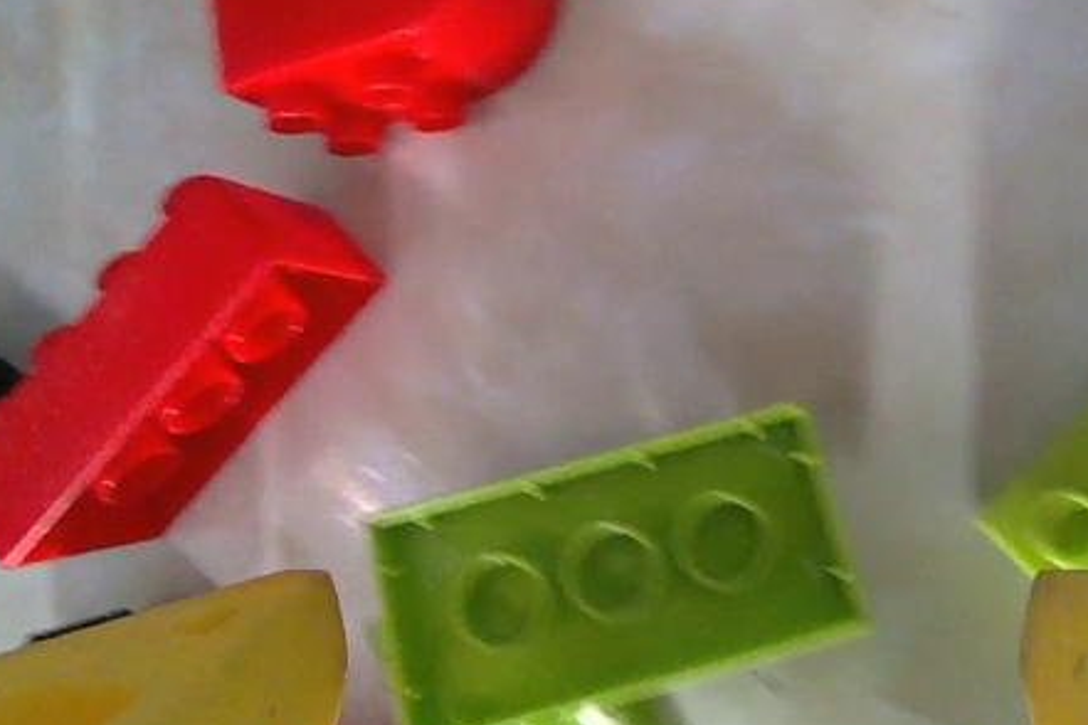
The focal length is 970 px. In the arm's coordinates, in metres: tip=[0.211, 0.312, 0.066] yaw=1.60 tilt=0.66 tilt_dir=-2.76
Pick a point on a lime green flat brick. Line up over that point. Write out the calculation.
Lime green flat brick: pixel (618, 578)
Where the gripper would land: (759, 559)
Error right in the image ≈ -0.019 m
Error up in the image ≈ -0.002 m
Image right, in the arm's axes = (cos(yaw), sin(yaw)) = (cos(1.60), sin(1.60)) = (-0.029, 1.000)
Image up, in the arm's axes = (-sin(yaw), cos(yaw)) = (-1.000, -0.029)
Move = error right * image right + error up * image up = -0.019 * (-0.029, 1.000) + (-0.002) * (-1.000, -0.029) = (0.003, -0.019) m
Goal = tip + move = (0.211, 0.312) + (0.003, -0.019) = (0.214, 0.293) m
Length of the move = sqrt(0.003^2 + (-0.019)^2) = 0.019 m
Lined up already (within 0.02 m)? 0.019 < 0.02, so yes
